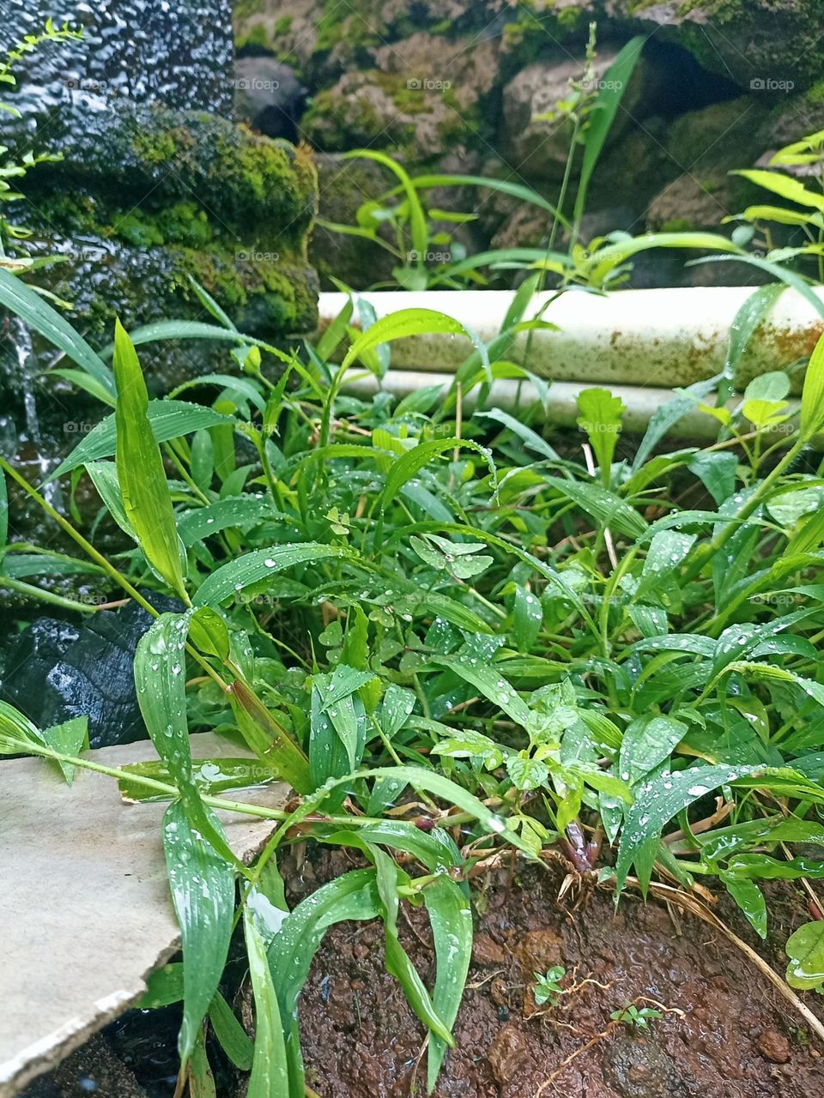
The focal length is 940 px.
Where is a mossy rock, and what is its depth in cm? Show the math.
Location: (191, 171)
Edge pixels: (70, 141), (314, 196)
Apparent span = √((314 - 70)² + (196 - 141)²) = 250 px
Real span ≈ 17.7 cm
Depth = focal length · real span / apparent span = 940 · 17.7 / 250 = 66.6 cm
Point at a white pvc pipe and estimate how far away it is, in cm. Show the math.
Location: (555, 400)
Edge pixels: (344, 380), (792, 410)
Apparent span = √((792 - 344)² + (410 - 380)²) = 449 px
Real span ≈ 32.9 cm
Depth = focal length · real span / apparent span = 940 · 32.9 / 449 = 68.9 cm
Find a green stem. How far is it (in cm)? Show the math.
Location: (742, 514)
Edge pixels: (683, 581), (803, 443)
Apparent span = √((803 - 683)² + (581 - 443)²) = 183 px
Real span ≈ 9.6 cm
Depth = focal length · real span / apparent span = 940 · 9.6 / 183 = 49.3 cm
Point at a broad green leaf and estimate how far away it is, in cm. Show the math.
Location: (143, 467)
Edge pixels: (117, 321), (184, 600)
Apparent span = √((184 - 117)² + (600 - 321)²) = 287 px
Real span ≈ 11.5 cm
Depth = focal length · real span / apparent span = 940 · 11.5 / 287 = 37.7 cm
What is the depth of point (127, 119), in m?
0.639
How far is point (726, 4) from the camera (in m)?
0.848
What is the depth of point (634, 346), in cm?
67.0
